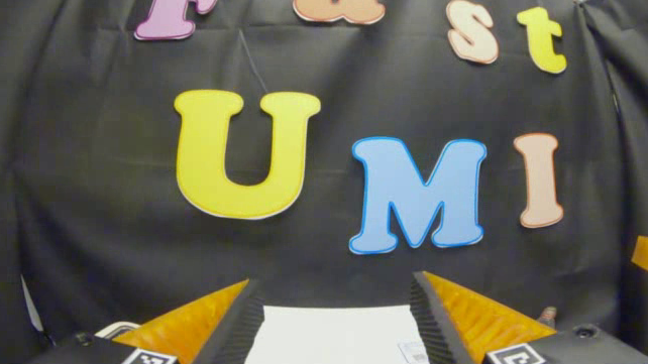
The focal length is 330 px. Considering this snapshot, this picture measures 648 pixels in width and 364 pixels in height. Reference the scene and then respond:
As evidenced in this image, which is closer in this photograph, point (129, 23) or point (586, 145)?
point (129, 23)

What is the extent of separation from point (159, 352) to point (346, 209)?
65.9cm

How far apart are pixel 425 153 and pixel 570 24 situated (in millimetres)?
912

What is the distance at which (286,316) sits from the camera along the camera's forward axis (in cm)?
54.8

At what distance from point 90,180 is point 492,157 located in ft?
3.32

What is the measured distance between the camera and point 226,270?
0.68m

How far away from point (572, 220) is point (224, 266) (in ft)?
3.22

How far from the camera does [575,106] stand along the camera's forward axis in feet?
2.65

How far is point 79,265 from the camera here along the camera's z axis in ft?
2.02

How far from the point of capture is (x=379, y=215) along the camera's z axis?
0.74m

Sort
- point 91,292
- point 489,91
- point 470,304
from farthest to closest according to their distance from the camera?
point 489,91 > point 91,292 > point 470,304

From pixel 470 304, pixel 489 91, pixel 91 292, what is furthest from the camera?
pixel 489 91

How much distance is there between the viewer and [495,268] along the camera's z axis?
0.76 m

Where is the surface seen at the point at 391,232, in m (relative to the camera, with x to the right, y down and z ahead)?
(0.156, 0.138, 0.743)

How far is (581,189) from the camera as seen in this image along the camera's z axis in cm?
78.3

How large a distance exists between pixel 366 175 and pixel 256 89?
13.46 inches

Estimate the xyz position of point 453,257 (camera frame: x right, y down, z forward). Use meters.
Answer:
(0.325, 0.228, 0.757)

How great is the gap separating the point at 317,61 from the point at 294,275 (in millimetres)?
575

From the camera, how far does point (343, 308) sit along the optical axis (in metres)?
0.72

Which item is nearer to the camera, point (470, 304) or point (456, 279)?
point (470, 304)

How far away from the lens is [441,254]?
0.75 metres

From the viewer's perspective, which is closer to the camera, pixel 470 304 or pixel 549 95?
pixel 470 304

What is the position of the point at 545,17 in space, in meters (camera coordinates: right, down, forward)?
(0.791, -0.621, 0.793)
